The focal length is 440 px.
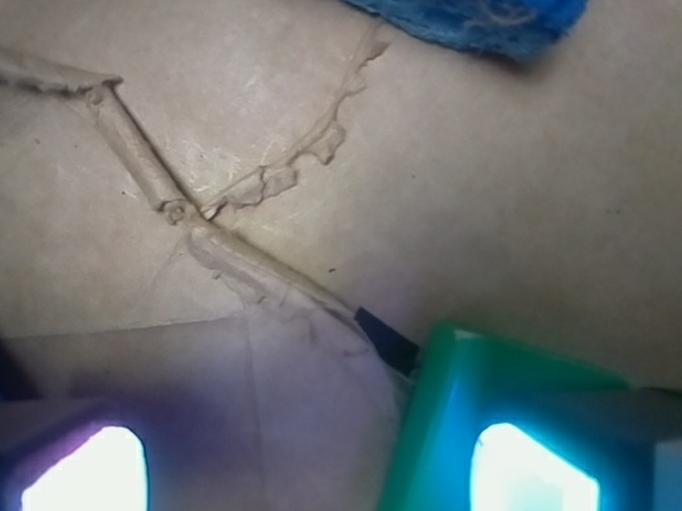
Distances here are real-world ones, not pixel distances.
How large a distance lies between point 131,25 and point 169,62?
0.01 meters

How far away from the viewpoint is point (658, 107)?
75 mm

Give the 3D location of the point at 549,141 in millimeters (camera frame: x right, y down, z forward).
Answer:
(35, -19, 76)

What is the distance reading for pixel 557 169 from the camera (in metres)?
0.08

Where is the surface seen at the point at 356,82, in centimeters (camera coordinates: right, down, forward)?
(0.3, -3.0, 7.6)

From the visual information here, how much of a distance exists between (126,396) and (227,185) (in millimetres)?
47

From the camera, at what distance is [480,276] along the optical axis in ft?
0.26

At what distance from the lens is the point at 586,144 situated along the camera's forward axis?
0.250ft

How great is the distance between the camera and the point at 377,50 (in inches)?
2.98

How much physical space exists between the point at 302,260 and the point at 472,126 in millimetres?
37

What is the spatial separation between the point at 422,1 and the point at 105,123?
0.06m

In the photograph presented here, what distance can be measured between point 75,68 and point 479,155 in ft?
0.25

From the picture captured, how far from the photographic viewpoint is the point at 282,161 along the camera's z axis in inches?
3.05

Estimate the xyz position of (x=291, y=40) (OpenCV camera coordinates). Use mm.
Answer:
(-8, -37, 75)

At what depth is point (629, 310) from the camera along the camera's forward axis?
78 mm

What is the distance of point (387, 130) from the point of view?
0.253 ft

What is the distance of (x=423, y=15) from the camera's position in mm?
71
